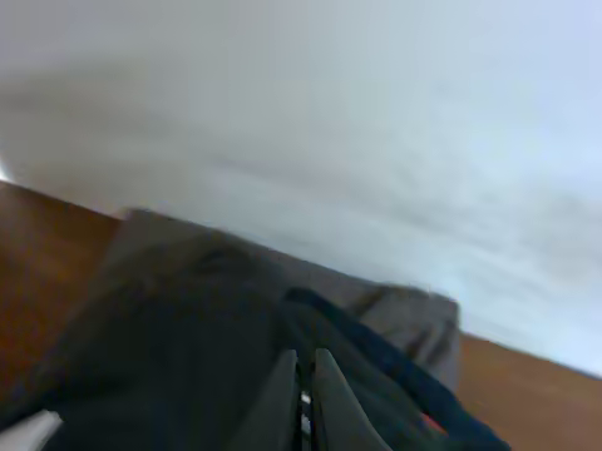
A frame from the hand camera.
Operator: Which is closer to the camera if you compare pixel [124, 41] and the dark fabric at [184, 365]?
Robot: the dark fabric at [184, 365]
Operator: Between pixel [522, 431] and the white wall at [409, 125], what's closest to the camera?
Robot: the white wall at [409, 125]
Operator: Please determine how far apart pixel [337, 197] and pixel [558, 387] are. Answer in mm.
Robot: 259 mm
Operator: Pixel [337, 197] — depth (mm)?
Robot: 292 mm
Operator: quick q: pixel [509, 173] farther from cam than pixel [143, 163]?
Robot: no
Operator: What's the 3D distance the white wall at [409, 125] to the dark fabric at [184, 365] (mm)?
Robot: 184 mm
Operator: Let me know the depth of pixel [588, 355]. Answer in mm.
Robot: 335 mm
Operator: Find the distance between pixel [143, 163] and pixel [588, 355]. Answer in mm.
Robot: 405 mm
